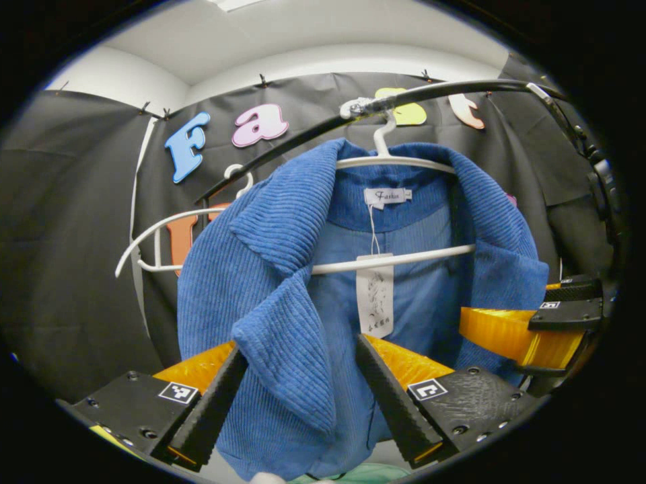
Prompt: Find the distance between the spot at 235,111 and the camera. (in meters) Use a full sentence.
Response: The spot at 235,111 lies at roughly 0.674m from the camera.

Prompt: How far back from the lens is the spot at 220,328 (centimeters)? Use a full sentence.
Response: Seen from the camera, the spot at 220,328 lies at a depth of 12.3cm.

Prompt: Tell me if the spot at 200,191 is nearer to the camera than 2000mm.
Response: yes

